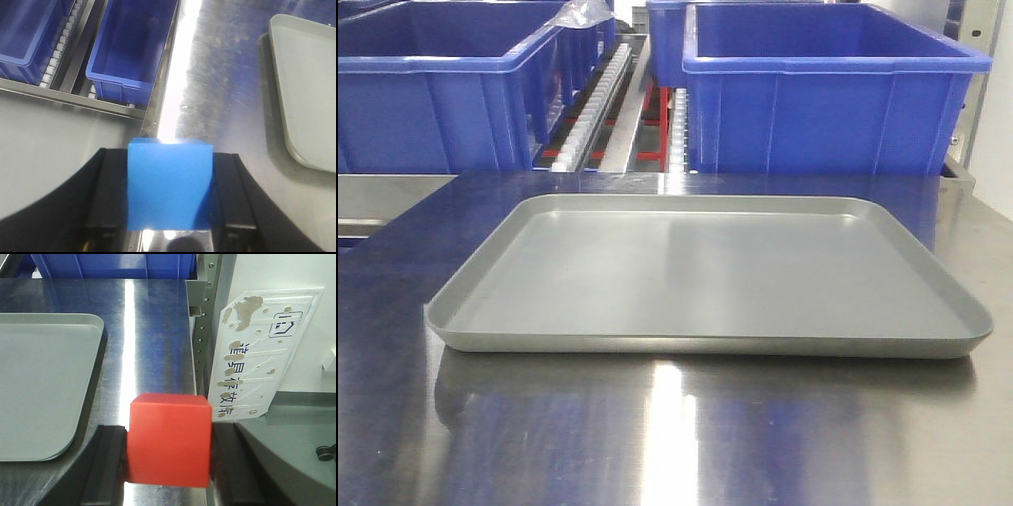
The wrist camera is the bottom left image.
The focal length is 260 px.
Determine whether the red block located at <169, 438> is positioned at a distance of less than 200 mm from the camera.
Yep.

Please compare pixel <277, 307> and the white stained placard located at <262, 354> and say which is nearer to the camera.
Pixel <277, 307>.

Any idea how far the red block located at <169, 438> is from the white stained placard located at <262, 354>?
917 mm.

